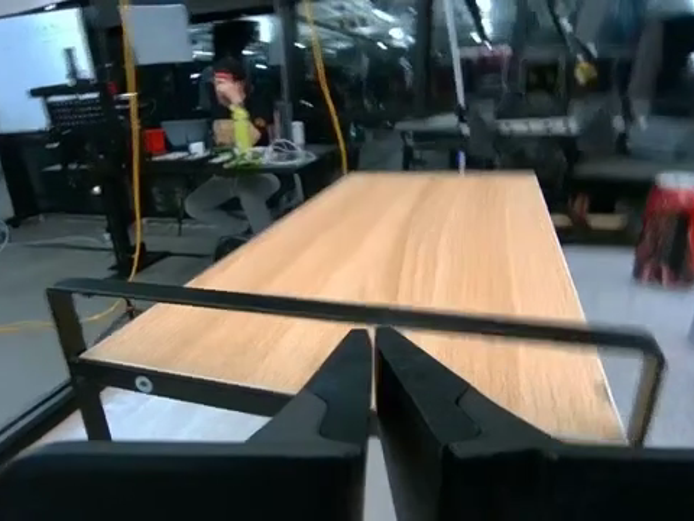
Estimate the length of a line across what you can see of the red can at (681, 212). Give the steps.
Real size ≈ 12.7 cm
Edges: (664, 283), (691, 172)
Size in pixels = √((691 − 664)² + (283 − 172)²) = 114 px
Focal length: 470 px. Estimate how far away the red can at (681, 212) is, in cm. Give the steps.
Depth = focal length × real size / size in pixels = 470 × 12.7 / 114 = 52.4 cm
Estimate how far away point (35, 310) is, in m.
2.59
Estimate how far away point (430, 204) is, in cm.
37.4
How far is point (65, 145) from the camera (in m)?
2.53
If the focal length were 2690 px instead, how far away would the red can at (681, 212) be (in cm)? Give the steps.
Depth = focal length × real size / size in pixels = 2690 × 12.7 / 114 = 299.7 cm
